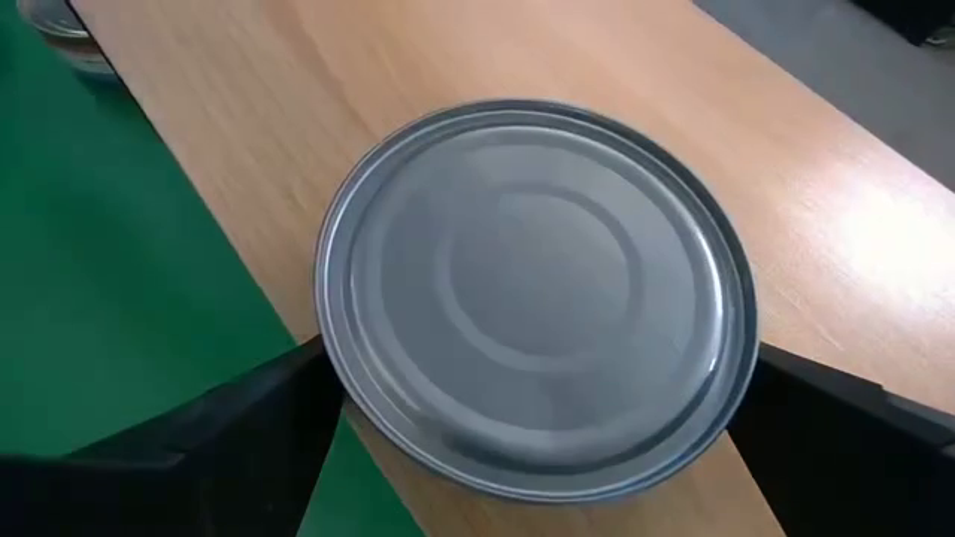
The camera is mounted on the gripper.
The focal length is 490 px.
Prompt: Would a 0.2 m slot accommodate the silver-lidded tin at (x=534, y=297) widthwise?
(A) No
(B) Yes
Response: (B)

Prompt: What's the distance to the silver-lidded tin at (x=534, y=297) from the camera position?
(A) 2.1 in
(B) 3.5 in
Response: (B)

